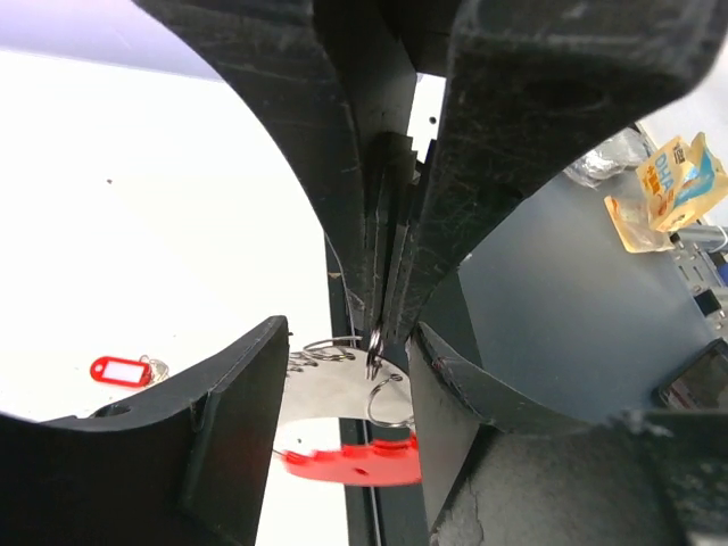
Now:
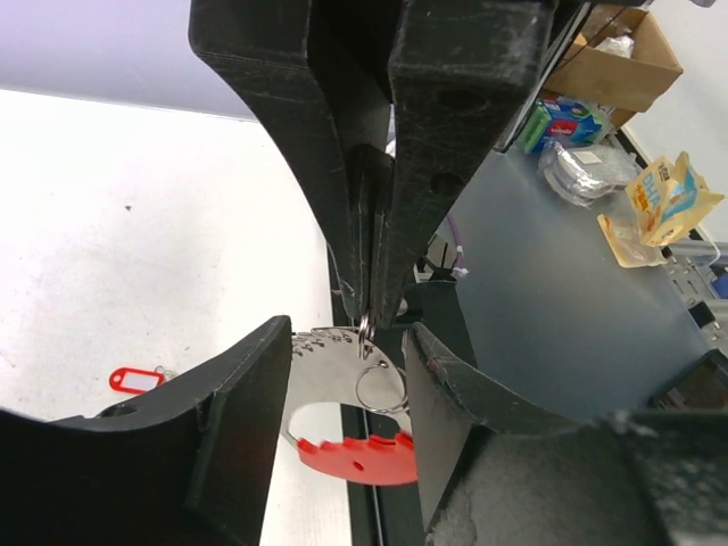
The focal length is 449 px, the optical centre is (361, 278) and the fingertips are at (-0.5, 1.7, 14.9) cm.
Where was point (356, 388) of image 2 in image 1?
[368, 409]
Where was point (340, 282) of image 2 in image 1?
[348, 293]
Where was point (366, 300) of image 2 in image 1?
[378, 315]
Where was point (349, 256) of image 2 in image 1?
[361, 268]
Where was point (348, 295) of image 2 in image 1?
[357, 307]
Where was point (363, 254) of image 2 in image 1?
[378, 267]
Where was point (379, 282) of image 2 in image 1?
[395, 298]
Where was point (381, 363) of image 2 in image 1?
[393, 376]
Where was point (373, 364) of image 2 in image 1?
[384, 380]
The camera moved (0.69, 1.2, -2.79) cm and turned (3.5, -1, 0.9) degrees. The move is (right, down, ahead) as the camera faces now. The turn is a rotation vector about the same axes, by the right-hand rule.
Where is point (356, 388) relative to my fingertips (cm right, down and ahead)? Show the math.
In image 1: (368, 409)
Lens distortion: small
Without the rotation = (368, 409) rotated by (-3.5, 1, -0.9) degrees = (378, 439)
Shift in y = 439 - 388 = 51 px
Pixels from centre = 439 - 278 = 161 px
Depth = (focal length * move down - pixels from centre * move ahead) / shift = (449 * 1.2 - 161 * (-2.79)) / 51 = (538.8 - (-449.19)) / 51 = 987.99 / 51 = 19.4 cm
Right of the camera = (x - centre x) * depth / focal length = (356 - 361) * 19.4 / 449 = -0.2 cm
Down from the camera = (y - centre y) * depth / focal length = (388 - 278) * 19.4 / 449 = 4.8 cm
From the fingertips = (right, down, depth) - fingertips = (-0.2, 4.8, 19.4) - (-0.5, 1.7, 14.9) = (0.3, 3.1, 4.5) cm
Would closing now pinch that exact spot? no
